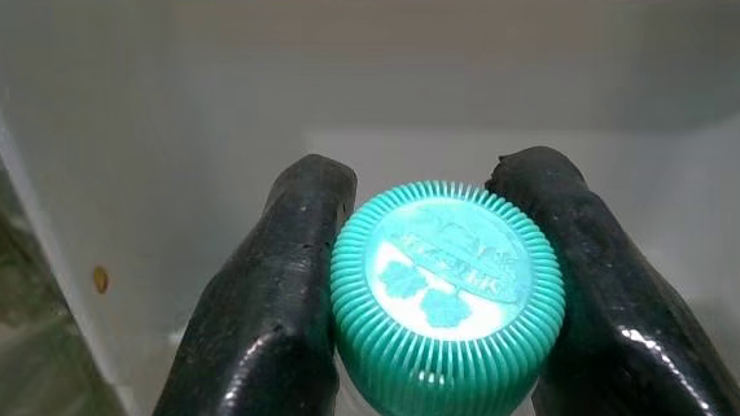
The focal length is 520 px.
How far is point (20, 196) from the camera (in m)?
0.204
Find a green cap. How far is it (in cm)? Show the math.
Pixel: (447, 285)
Edges: (335, 319), (562, 297)
Size in pixels = √((562 − 335)² + (319 − 297)²) = 228 px
Actual size ≈ 2.9 cm
Distance from the camera = focal length × actual size / size in pixels = 520 × 2.9 / 228 = 6.6 cm
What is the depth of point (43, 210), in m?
0.212
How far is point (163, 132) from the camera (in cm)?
28.1
